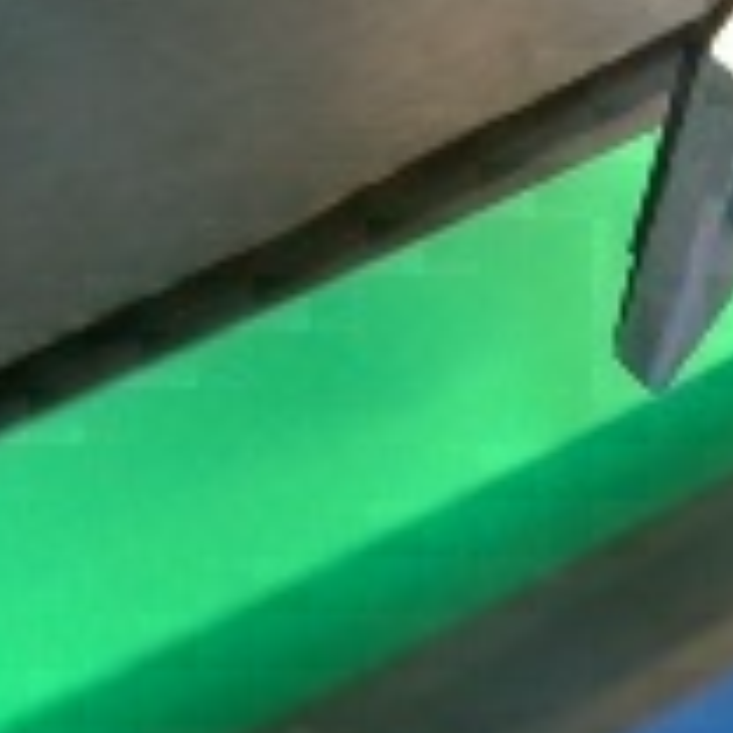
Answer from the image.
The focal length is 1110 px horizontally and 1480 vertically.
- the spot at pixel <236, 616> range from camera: 0.170 m.
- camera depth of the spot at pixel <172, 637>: 0.167 m.
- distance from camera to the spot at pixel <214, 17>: 0.223 m.
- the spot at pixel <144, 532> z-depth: 0.174 m.
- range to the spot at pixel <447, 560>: 0.187 m.
